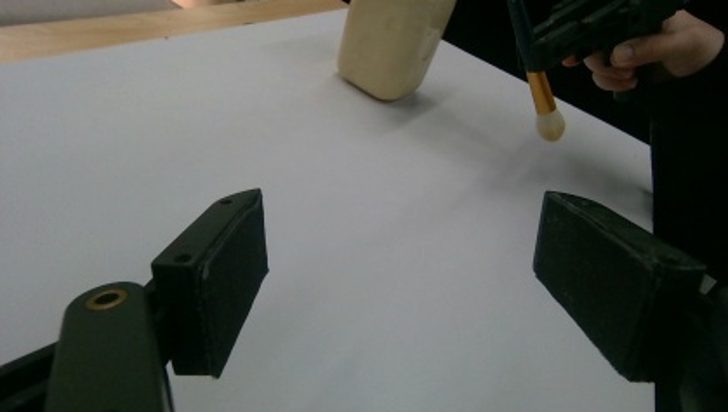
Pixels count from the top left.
Operator: What depth would a depth sensor at the camera report for point <131, 126>, in centimeters? Answer in JSON.
Robot: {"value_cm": 27.3}
Operator: Quick one: depth of point <412, 53>, in centimeters? Answer in JSON.
Robot: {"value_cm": 36.8}
Operator: Compared with point <579, 275>, is point <621, 132> farther from the camera? Answer in JSON.
Robot: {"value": true}
